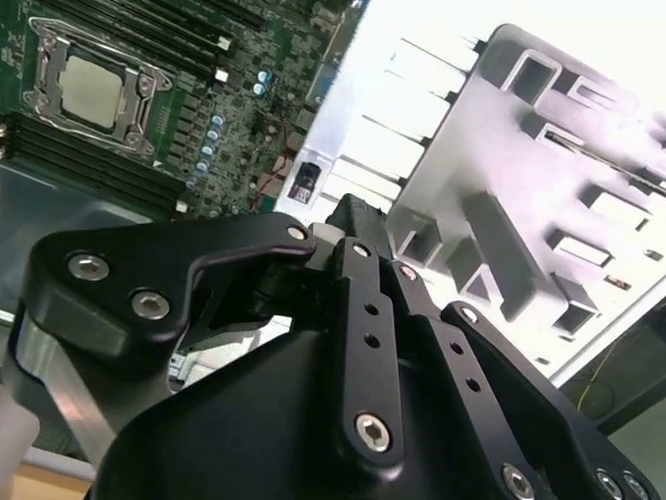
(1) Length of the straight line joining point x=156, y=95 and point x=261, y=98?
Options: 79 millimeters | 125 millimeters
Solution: 79 millimeters
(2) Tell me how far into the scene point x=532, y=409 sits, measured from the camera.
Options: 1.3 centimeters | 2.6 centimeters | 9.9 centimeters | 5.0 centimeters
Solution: 9.9 centimeters
